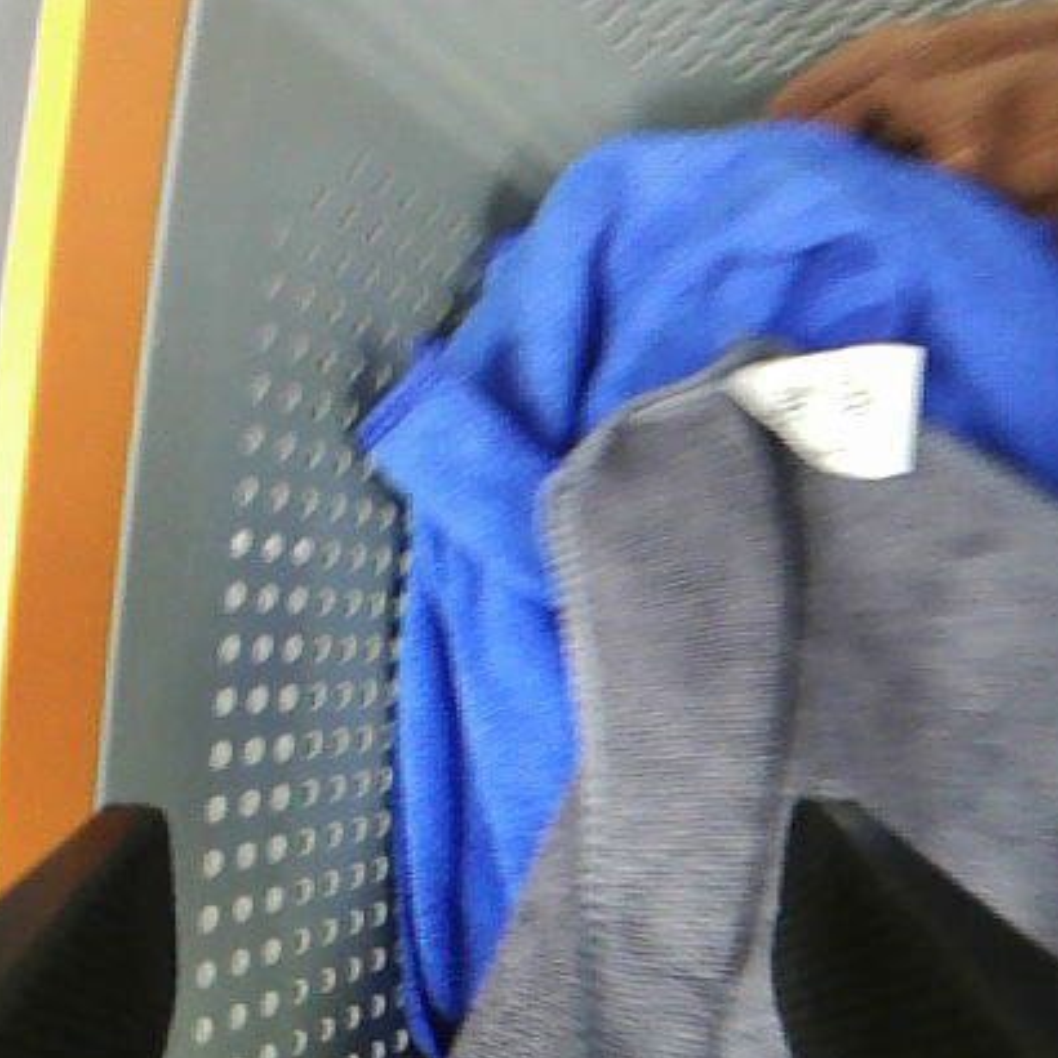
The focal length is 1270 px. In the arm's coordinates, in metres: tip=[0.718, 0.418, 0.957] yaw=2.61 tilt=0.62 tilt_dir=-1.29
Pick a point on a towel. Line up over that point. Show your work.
Towel: at (888, 772)
Where the gripper would land: (794, 758)
Gap right in the image ≈ 0.019 m
Gap up in the image ≈ -0.002 m
Image right, in the arm's axes = (cos(yaw), sin(yaw)) = (cos(2.61), sin(2.61)) = (-0.862, 0.507)
Image up, in the arm's axes = (-sin(yaw), cos(yaw)) = (-0.507, -0.862)
Move = gap right × image right + gap up × image up = 0.019 × (-0.862, 0.507) + (-0.002) × (-0.507, -0.862) = (-0.015, 0.011) m
Target = tip + move = (0.718, 0.418) + (-0.015, 0.011) = (0.703, 0.429) m
Length of the move = √((-0.015)² + 0.011²) = 0.019 m
Lined up to begin with (within 0.02 m)? 0.019 < 0.02, so yes
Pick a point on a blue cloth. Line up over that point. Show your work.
Blue cloth: at (739, 282)
Where the gripper would land: (794, 758)
Gap right in the image ≈ -0.013 m
Gap up in the image ≈ 0.098 m
Image right, in the arm's axes = (cos(yaw), sin(yaw)) = (cos(2.61), sin(2.61)) = (-0.862, 0.507)
Image up, in the arm's axes = (-sin(yaw), cos(yaw)) = (-0.507, -0.862)
Move = gap right × image right + gap up × image up = -0.013 × (-0.862, 0.507) + 0.098 × (-0.507, -0.862) = (-0.038, -0.091) m
Target = tip + move = (0.718, 0.418) + (-0.038, -0.091) = (0.680, 0.327) m
Length of the move = √((-0.038)² + (-0.091)²) = 0.099 m
Lined up to begin with (within 0.02 m)? 0.099 ≥ 0.02, so no
